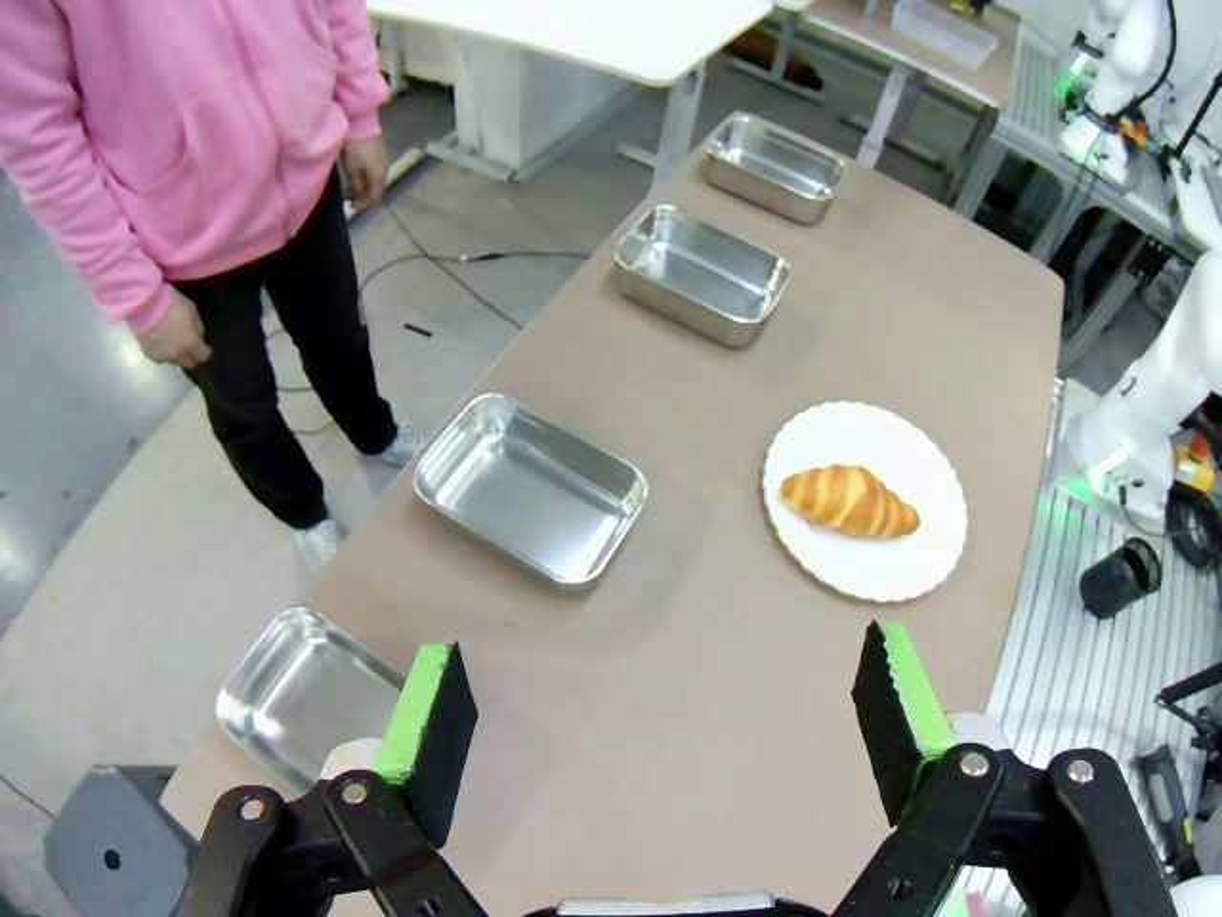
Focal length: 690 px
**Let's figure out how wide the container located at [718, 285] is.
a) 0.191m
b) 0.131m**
a

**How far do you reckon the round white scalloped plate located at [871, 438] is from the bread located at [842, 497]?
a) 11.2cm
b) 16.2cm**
a

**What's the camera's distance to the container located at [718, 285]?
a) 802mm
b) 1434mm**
a

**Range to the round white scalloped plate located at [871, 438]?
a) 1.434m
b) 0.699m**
b

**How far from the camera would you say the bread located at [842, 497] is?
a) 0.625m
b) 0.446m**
a

